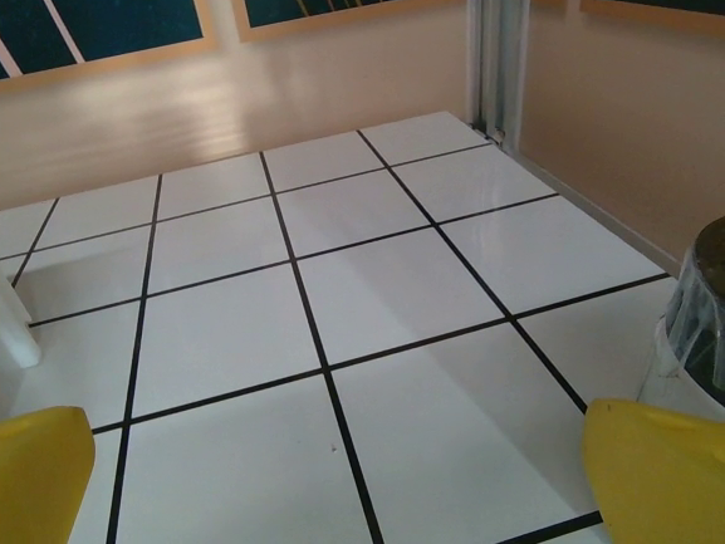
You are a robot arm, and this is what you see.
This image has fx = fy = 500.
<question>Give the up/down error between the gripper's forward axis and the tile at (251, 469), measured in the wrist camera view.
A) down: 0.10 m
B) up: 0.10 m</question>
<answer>A) down: 0.10 m</answer>
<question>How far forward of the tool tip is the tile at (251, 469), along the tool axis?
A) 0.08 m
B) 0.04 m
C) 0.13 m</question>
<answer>A) 0.08 m</answer>
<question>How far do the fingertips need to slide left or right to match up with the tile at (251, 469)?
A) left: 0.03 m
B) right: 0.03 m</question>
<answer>A) left: 0.03 m</answer>
